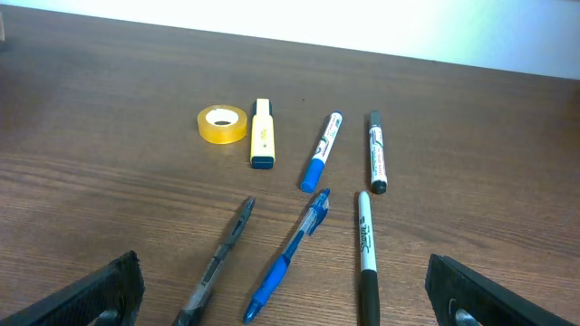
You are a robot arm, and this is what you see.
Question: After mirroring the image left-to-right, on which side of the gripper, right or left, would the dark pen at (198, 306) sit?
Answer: right

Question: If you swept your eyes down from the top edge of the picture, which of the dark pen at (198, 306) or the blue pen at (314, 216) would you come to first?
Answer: the blue pen

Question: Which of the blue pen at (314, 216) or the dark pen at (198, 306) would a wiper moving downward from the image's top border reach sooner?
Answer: the blue pen

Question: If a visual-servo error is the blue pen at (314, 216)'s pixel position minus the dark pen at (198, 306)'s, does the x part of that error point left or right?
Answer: right

